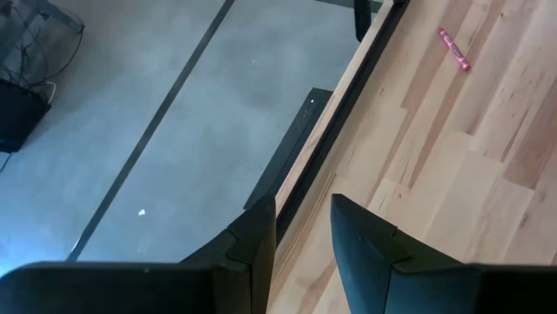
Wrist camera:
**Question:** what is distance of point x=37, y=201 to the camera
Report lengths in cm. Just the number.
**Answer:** 192.5

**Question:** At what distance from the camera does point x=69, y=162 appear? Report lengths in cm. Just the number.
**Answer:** 193.4

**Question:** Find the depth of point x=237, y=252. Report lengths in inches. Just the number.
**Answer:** 2.4

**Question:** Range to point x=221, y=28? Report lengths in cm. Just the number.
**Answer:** 183.8

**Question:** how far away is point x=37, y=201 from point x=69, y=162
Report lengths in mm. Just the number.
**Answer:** 339

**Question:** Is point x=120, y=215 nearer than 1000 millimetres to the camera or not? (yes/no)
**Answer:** no

